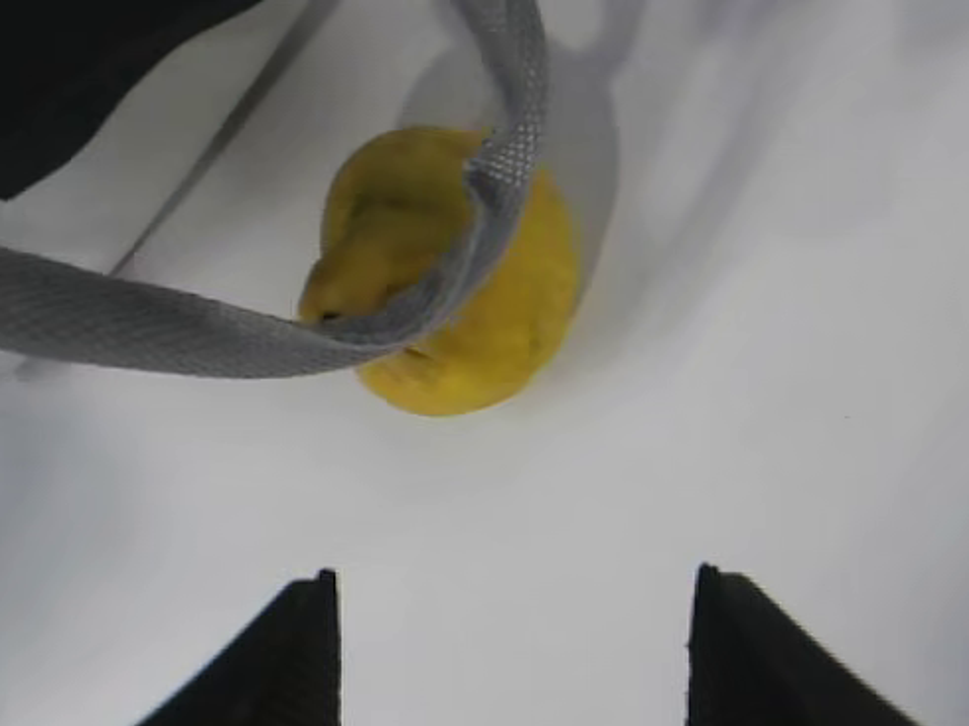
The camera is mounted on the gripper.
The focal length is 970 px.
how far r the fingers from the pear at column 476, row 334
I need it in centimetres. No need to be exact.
13
